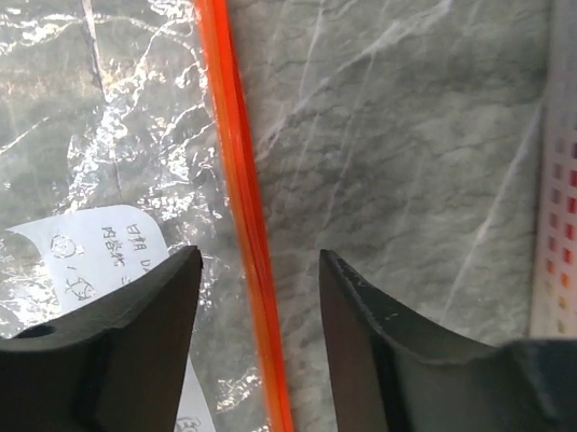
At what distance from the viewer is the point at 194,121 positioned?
0.554ft

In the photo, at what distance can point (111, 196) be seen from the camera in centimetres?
17.2

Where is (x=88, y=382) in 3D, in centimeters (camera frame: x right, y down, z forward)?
(-3.0, 2.5, 6.3)

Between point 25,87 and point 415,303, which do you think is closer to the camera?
point 25,87

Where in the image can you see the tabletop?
[396, 108]

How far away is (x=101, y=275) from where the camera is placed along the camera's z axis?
181 millimetres

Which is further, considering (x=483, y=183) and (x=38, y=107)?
(x=483, y=183)

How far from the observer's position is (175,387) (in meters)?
0.115

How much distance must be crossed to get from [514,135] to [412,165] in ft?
0.159

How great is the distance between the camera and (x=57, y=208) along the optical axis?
17.1 cm

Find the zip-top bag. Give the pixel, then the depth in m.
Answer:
(62, 108), 0.161 m

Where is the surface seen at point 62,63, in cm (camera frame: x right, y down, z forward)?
(-8.7, -5.9, 15.6)

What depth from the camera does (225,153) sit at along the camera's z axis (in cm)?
17.3

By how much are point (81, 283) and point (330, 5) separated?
15.6 cm

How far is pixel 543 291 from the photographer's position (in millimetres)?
194

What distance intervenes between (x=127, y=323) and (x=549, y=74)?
7.36 inches

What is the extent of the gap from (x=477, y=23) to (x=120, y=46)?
0.472ft

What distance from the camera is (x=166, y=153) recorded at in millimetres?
171
